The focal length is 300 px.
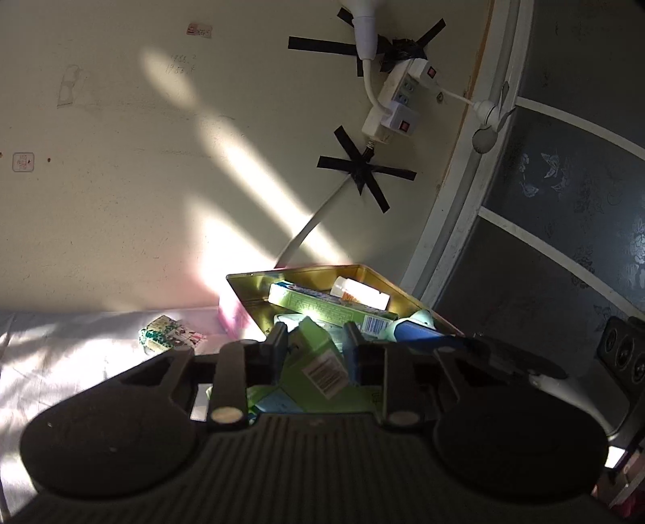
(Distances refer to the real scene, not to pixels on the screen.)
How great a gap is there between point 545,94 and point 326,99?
493 mm

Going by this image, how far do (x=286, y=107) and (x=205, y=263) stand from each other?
0.25 meters

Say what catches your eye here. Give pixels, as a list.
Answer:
- green box (319, 363)
- gold tin (246, 293)

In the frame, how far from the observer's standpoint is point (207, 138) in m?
0.33

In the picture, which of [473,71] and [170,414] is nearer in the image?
[170,414]

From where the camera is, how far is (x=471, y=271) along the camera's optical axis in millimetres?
620

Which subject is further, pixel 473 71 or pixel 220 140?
pixel 473 71

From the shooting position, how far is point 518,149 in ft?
1.65

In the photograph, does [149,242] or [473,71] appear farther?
[473,71]

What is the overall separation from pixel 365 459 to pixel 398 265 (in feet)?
2.17

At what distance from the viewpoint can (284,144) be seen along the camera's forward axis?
392 millimetres

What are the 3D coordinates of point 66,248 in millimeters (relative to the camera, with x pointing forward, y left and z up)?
(290, 318, 14)

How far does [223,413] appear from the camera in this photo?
0.200 ft

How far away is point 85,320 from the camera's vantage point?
12.63 inches

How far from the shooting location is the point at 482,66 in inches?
19.28

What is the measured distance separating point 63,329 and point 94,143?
9.53 inches

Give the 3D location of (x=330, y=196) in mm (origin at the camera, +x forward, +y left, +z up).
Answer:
(475, -26, 100)

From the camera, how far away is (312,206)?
0.47 meters
